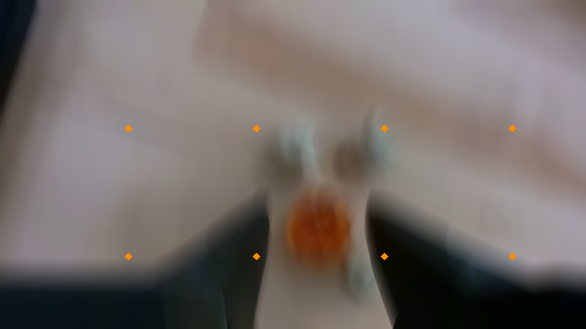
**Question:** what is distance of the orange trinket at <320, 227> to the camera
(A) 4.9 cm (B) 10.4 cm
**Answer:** (B) 10.4 cm

